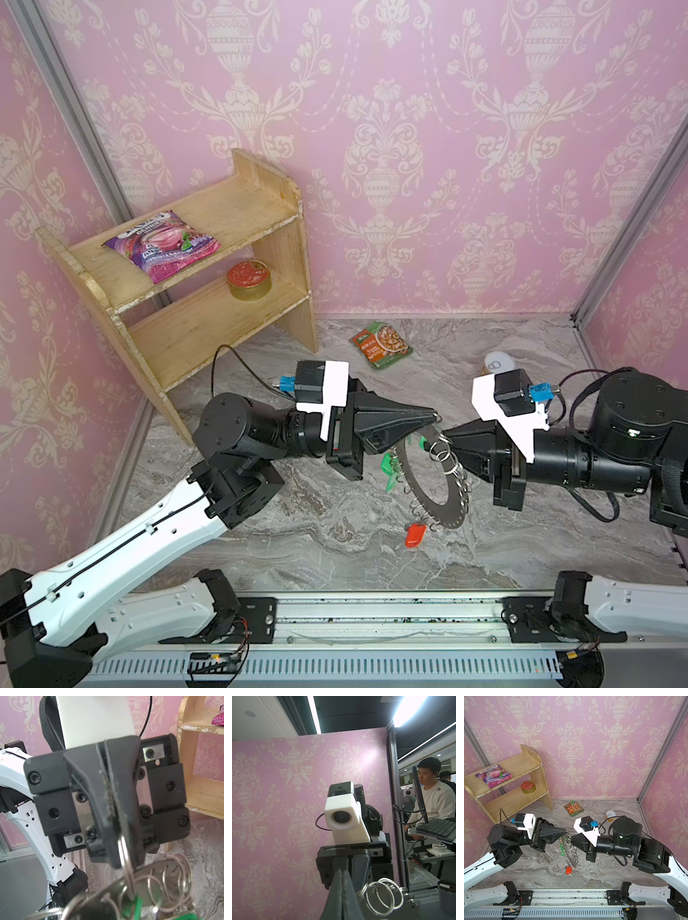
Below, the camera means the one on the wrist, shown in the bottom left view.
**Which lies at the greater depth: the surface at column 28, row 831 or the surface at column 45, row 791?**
The surface at column 28, row 831.

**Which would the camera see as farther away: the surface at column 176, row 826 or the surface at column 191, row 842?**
The surface at column 191, row 842.

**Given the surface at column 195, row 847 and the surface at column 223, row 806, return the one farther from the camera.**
The surface at column 195, row 847.

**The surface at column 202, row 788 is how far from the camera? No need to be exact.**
66 centimeters.

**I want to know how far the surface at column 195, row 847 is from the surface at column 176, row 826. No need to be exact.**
69 centimeters.

